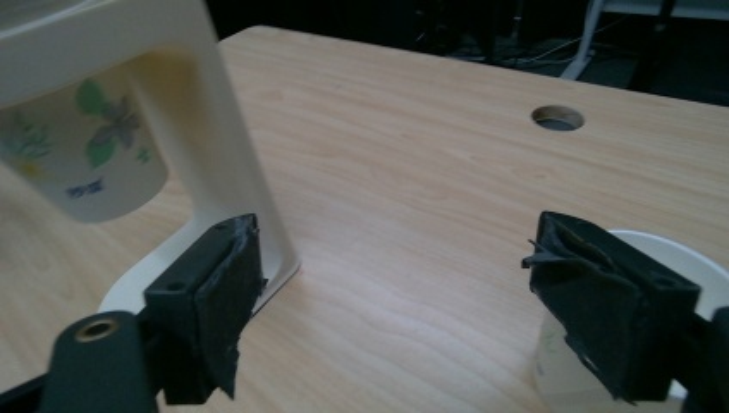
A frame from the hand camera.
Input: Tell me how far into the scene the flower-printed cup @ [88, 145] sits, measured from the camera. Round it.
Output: 16 centimetres.
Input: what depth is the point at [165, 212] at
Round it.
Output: 33 centimetres.
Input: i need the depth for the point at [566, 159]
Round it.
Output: 33 centimetres.
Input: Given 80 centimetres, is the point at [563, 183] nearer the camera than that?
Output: Yes.
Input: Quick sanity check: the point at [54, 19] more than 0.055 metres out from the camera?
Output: Yes.
